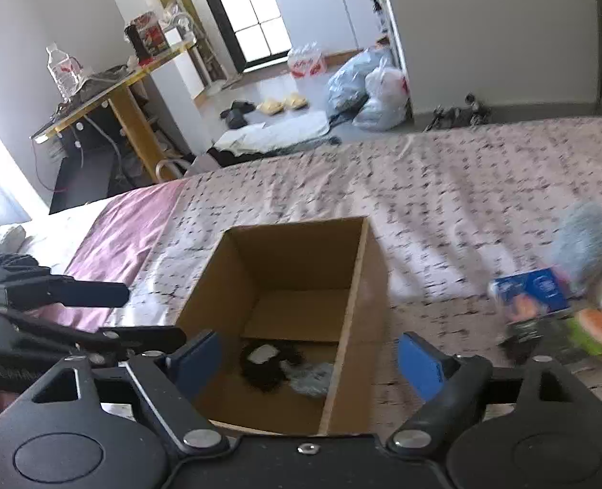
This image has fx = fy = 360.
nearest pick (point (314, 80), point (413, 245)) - point (413, 245)
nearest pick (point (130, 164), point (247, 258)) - point (247, 258)
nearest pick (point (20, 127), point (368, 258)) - point (368, 258)
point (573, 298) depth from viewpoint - 286 millimeters
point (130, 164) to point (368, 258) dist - 1365 millimeters
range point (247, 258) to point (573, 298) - 358 millimeters
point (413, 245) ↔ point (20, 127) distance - 1786 millimeters
